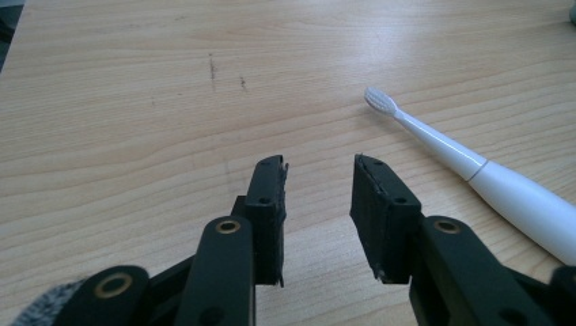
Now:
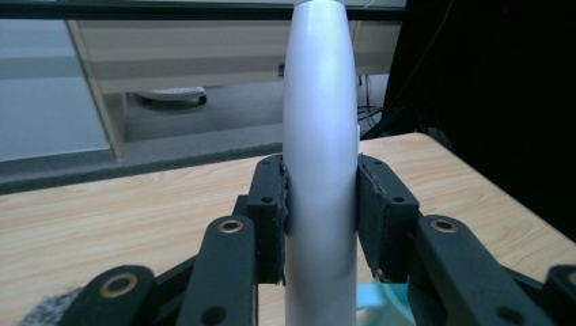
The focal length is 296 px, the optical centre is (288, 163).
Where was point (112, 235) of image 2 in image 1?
out of view
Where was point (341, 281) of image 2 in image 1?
moved
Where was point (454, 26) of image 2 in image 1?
out of view
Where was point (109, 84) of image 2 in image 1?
out of view
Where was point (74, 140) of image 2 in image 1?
out of view
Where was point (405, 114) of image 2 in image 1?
out of view
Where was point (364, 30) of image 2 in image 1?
out of view
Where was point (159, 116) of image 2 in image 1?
out of view
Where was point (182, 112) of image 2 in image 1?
out of view
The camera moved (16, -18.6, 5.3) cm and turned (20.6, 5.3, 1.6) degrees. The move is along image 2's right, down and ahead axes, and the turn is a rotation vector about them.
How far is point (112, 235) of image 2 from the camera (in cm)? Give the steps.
Match in image 1: out of view, so can't triangulate
Depth by eye ~ 33.3 cm
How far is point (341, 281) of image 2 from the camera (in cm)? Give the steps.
Match in image 1: it moved, so can't triangulate
Depth by eye ~ 9.1 cm
